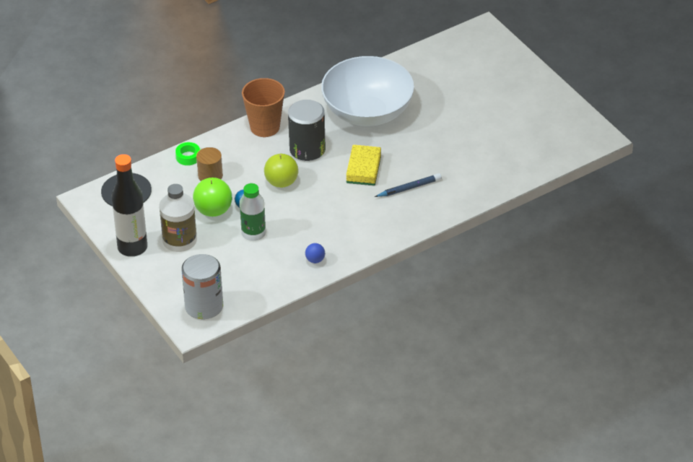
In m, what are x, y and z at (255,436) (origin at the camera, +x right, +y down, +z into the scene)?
(-0.202, 0.454, 5.113)

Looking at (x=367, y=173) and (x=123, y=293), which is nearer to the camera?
(x=367, y=173)

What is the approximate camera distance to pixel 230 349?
5.30 m

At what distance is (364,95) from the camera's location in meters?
4.86

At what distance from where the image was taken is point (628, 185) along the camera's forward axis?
567.2cm

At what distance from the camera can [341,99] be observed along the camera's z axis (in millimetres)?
4840

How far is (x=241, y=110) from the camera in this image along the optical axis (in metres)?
5.89

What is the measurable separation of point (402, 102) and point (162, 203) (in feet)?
2.01

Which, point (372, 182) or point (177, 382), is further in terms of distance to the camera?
point (177, 382)

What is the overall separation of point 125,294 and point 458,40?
3.420 feet

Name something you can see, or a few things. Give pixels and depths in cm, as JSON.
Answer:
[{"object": "cylinder", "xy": [209, 163], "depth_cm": 463.9}, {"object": "can", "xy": [307, 130], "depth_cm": 465.6}]

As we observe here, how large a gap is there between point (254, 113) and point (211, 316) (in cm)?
51.8

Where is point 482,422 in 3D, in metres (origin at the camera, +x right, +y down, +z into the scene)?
(0.302, 0.425, 5.132)

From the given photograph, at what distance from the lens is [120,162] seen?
438.7 cm

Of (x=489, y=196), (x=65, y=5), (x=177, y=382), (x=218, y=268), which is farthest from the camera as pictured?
(x=65, y=5)

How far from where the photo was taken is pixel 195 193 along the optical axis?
4.58 m

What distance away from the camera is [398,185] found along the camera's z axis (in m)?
4.65

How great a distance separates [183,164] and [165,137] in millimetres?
1113
